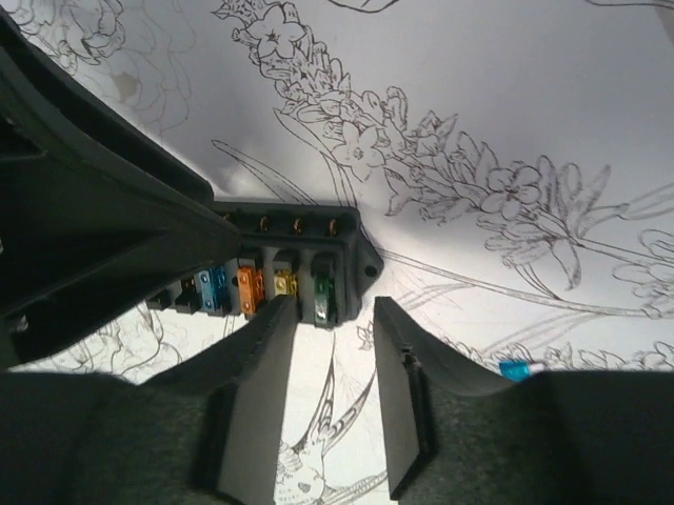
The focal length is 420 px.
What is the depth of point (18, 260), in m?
0.108
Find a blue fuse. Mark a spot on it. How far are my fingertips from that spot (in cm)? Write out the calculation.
Where the fingertips would meet: at (324, 305), depth ≈ 14.9 cm
Blue fuse: at (212, 279), depth ≈ 17.4 cm
Forward = object depth - fingertip depth = 17.4 - 14.9 = 2.5 cm
Right of the fingertips ≈ -4.8 cm
Down from the fingertips ≈ -0.8 cm
Total distance = √(forward² + right² + down²) = √(2.5² + (-4.8)² + (-0.8)²) = 5.5 cm
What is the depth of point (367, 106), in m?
0.159
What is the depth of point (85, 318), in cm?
12.7
